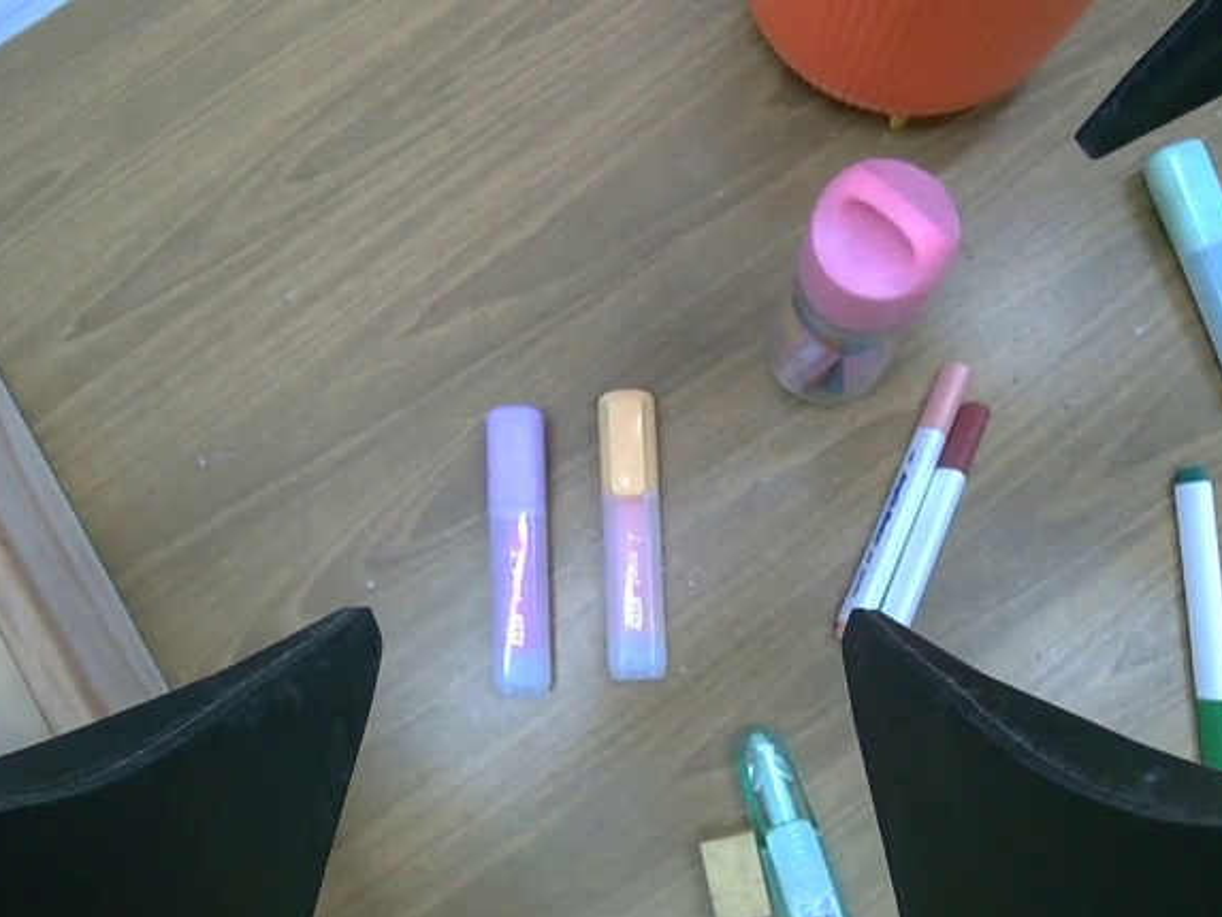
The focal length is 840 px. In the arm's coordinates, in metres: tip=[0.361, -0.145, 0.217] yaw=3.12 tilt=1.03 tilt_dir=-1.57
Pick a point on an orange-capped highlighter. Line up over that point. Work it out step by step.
Orange-capped highlighter: pixel (634, 602)
Going straight down, the gripper lands at: (651, 643)
Gap right in the image ~ -0.006 m
Gap up in the image ~ 0.016 m
Image right, in the arm's axes = (cos(yaw), sin(yaw)) = (cos(3.12), sin(3.12)) = (-1.000, 0.022)
Image up, in the arm's axes = (-sin(yaw), cos(yaw)) = (-0.022, -1.000)
Move = gap right * image right + gap up * image up = -0.006 * (-1.000, 0.022) + 0.016 * (-0.022, -1.000) = (0.006, -0.016) m
Target = tip + move = (0.361, -0.145) + (0.006, -0.016) = (0.367, -0.161) m
Length of the move = sqrt(0.006**2 + (-0.016)**2) = 0.017 m
Lined up before moving (within 0.02 m)? 0.017 < 0.02, so yes
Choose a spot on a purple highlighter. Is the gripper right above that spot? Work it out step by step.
Purple highlighter: pixel (517, 463)
Going straight down, the gripper lands at: (651, 643)
Gap right in the image ~ -0.054 m
Gap up in the image ~ 0.072 m
Image right, in the arm's axes = (cos(yaw), sin(yaw)) = (cos(3.12), sin(3.12)) = (-1.000, 0.022)
Image up, in the arm's axes = (-sin(yaw), cos(yaw)) = (-0.022, -1.000)
Move = gap right * image right + gap up * image up = -0.054 * (-1.000, 0.022) + 0.072 * (-0.022, -1.000) = (0.052, -0.073) m
Target = tip + move = (0.361, -0.145) + (0.052, -0.073) = (0.413, -0.218) m
Length of the move = sqrt(0.052**2 + (-0.073)**2) = 0.090 m
Lined up (within 0.02 m)? 0.090 >= 0.02, so no
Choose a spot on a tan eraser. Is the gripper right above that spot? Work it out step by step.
Tan eraser: pixel (734, 875)
Going straight down, the gripper lands at: (651, 643)
Gap right in the image ~ 0.031 m
Gap up in the image ~ -0.089 m
Image right, in the arm's axes = (cos(yaw), sin(yaw)) = (cos(3.12), sin(3.12)) = (-1.000, 0.022)
Image up, in the arm's axes = (-sin(yaw), cos(yaw)) = (-0.022, -1.000)
Move = gap right * image right + gap up * image up = 0.031 * (-1.000, 0.022) + (-0.089) * (-0.022, -1.000) = (-0.029, 0.090) m
Target = tip + move = (0.361, -0.145) + (-0.029, 0.090) = (0.332, -0.055) m
Length of the move = sqrt((-0.029)**2 + 0.090**2) = 0.095 m
Lined up (within 0.02 m)? 0.095 >= 0.02, so no
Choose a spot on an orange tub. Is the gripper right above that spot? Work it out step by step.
Orange tub: pixel (901, 58)
Going straight down, the gripper lands at: (651, 643)
Gap right in the image ~ 0.096 m
Gap up in the image ~ 0.212 m
Image right, in the arm's axes = (cos(yaw), sin(yaw)) = (cos(3.12), sin(3.12)) = (-1.000, 0.022)
Image up, in the arm's axes = (-sin(yaw), cos(yaw)) = (-0.022, -1.000)
Move = gap right * image right + gap up * image up = 0.096 * (-1.000, 0.022) + 0.212 * (-0.022, -1.000) = (-0.101, -0.210) m
Target = tip + move = (0.361, -0.145) + (-0.101, -0.210) = (0.260, -0.355) m
Length of the move = sqrt((-0.101)**2 + (-0.210)**2) = 0.233 m
Lined up (within 0.02 m)? 0.233 >= 0.02, so no
